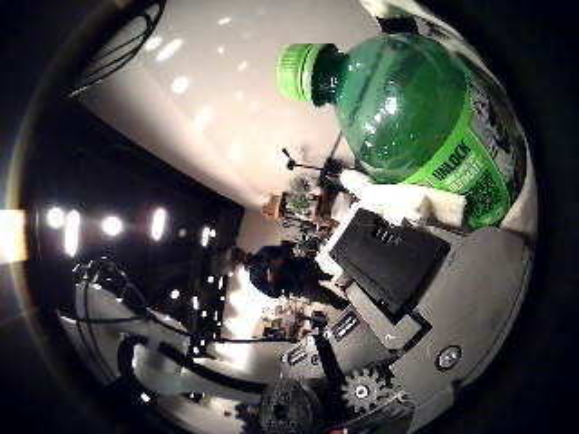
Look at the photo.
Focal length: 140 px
nearer the camera, the spot at x=275, y=235 or the spot at x=246, y=170 = the spot at x=246, y=170
the spot at x=207, y=125 depth (from camera) = 1.09 m
the spot at x=333, y=131 compared to the spot at x=321, y=319, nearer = the spot at x=333, y=131
depth reading for the spot at x=254, y=178 = 2.27 m
the spot at x=246, y=170 distance from the spot at x=207, y=125 = 0.97 m
real distance the spot at x=333, y=131 to the spot at x=265, y=230 = 5.14 m
